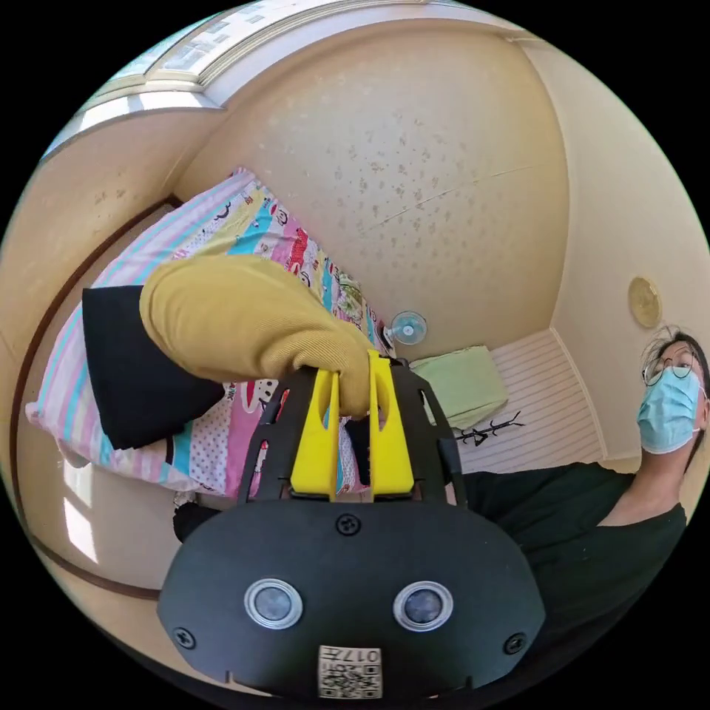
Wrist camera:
Query: What's the as-the-crow-flies distance from pixel column 378, row 326 to pixel column 362, row 304, in m?
Result: My estimate is 0.33 m.
Query: I need to know which is nearer the camera, pixel column 234, row 447 or pixel column 310, row 251.
Result: The closer one is pixel column 234, row 447.
Query: Compute the depth of pixel column 206, row 239 in camera coordinates. In m, please.
Result: Roughly 0.57 m.
Query: Need depth of pixel column 362, row 304 from the camera. In m, please.
Result: Depth: 1.66 m.
Query: camera to pixel column 364, row 310 distance pls
In m, please.
Result: Around 1.73 m.
